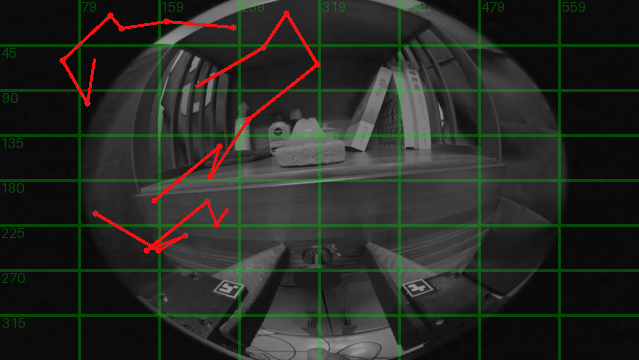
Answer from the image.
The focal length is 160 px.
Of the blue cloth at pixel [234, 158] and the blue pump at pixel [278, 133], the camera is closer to the blue cloth.
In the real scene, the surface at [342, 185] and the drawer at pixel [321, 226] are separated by 4 cm, point to point.
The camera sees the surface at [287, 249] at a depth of 14 cm.
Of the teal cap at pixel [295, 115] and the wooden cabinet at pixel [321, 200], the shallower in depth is the wooden cabinet.
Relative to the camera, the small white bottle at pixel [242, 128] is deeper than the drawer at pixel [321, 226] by 26 cm.
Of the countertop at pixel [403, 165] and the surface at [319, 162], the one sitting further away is the surface at [319, 162].
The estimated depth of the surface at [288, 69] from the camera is 40 cm.
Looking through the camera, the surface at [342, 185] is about 13 cm away.
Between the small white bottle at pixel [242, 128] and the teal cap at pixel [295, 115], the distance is 15 cm.
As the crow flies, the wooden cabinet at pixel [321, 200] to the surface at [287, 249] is 6 cm.
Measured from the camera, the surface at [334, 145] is 15 cm away.
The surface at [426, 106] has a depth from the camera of 27 cm.
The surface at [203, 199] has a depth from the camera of 13 cm.
